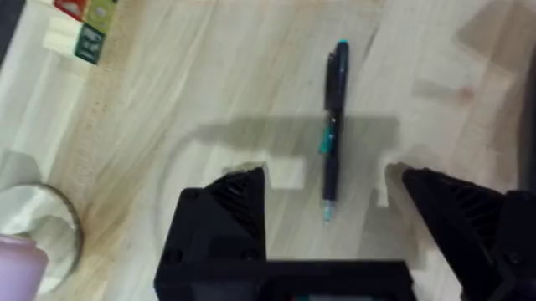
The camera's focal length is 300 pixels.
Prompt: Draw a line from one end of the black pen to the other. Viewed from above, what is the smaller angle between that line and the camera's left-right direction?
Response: 85°

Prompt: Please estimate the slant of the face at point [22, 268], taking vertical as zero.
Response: 17°

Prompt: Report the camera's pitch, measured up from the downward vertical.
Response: 7°

